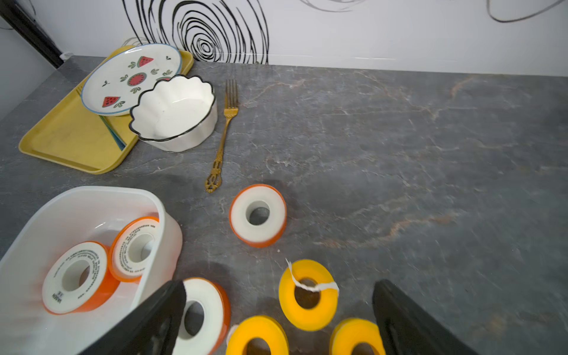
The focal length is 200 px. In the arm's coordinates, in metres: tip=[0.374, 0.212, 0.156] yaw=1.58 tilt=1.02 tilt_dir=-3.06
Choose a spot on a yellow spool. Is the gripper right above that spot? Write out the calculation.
Yellow spool: at (308, 295)
Where the gripper would land: (293, 300)
Offset right in the image ≈ 0.015 m
Offset up in the image ≈ 0.006 m
Image right, in the arm's axes = (cos(yaw), sin(yaw)) = (cos(1.58), sin(1.58)) = (-0.009, 1.000)
Image up, in the arm's axes = (-sin(yaw), cos(yaw)) = (-1.000, -0.009)
Move = offset right × image right + offset up × image up = 0.015 × (-0.009, 1.000) + 0.006 × (-1.000, -0.009) = (-0.006, 0.015) m
Target = tip + move = (0.374, 0.212) + (-0.006, 0.015) = (0.368, 0.227) m
Length of the move = √((-0.006)² + 0.015²) = 0.016 m
Lined up (within 0.02 m)? 0.016 < 0.02, so yes
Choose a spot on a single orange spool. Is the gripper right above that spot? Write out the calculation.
Single orange spool: at (258, 215)
Where the gripper would land: (293, 300)
Offset right in the image ≈ -0.046 m
Offset up in the image ≈ 0.093 m
Image right, in the arm's axes = (cos(yaw), sin(yaw)) = (cos(1.58), sin(1.58)) = (-0.009, 1.000)
Image up, in the arm's axes = (-sin(yaw), cos(yaw)) = (-1.000, -0.009)
Move = offset right × image right + offset up × image up = -0.046 × (-0.009, 1.000) + 0.093 × (-1.000, -0.009) = (-0.093, -0.047) m
Target = tip + move = (0.374, 0.212) + (-0.093, -0.047) = (0.281, 0.165) m
Length of the move = √((-0.093)² + (-0.047)²) = 0.104 m
Lined up (within 0.02 m)? 0.104 ≥ 0.02, so no
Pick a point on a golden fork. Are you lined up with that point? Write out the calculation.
Golden fork: at (225, 129)
Where the gripper would land: (293, 300)
Offset right in the image ≈ -0.108 m
Offset up in the image ≈ 0.235 m
Image right, in the arm's axes = (cos(yaw), sin(yaw)) = (cos(1.58), sin(1.58)) = (-0.009, 1.000)
Image up, in the arm's axes = (-sin(yaw), cos(yaw)) = (-1.000, -0.009)
Move = offset right × image right + offset up × image up = -0.108 × (-0.009, 1.000) + 0.235 × (-1.000, -0.009) = (-0.234, -0.110) m
Target = tip + move = (0.374, 0.212) + (-0.234, -0.110) = (0.140, 0.102) m
Length of the move = √((-0.234)² + (-0.110)²) = 0.259 m
Lined up (within 0.02 m)? 0.259 ≥ 0.02, so no
